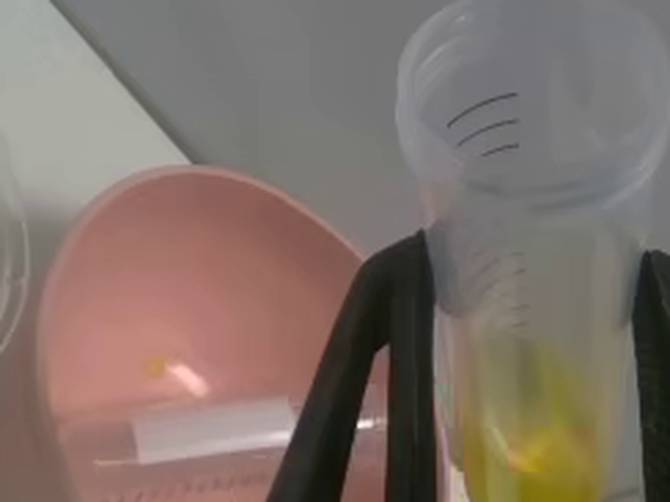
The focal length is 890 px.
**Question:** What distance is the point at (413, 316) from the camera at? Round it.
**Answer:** Approximately 11cm.

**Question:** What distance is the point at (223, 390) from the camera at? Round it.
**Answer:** Approximately 30cm.

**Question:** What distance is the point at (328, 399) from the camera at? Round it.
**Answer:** Approximately 10cm.

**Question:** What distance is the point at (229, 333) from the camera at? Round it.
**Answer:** Approximately 30cm.

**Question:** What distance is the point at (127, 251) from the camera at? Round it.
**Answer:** Approximately 27cm.

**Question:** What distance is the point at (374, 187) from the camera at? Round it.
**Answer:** Approximately 36cm.

